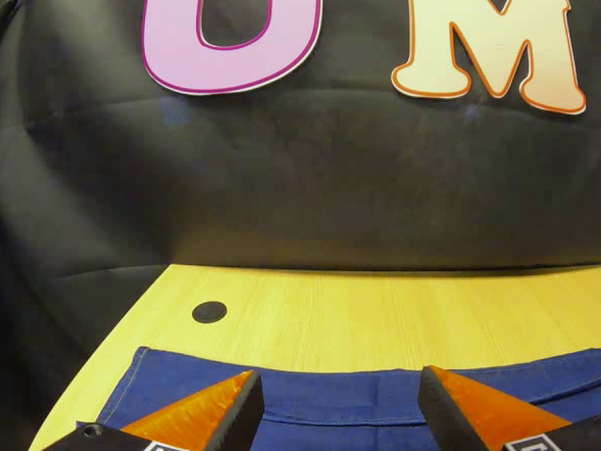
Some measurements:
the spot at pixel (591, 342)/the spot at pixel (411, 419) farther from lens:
the spot at pixel (591, 342)
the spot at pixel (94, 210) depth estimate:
539 millimeters
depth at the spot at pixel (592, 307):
385 millimeters
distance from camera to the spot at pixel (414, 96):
393 millimeters
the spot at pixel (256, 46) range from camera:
378 millimeters
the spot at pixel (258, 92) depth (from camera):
412 millimeters
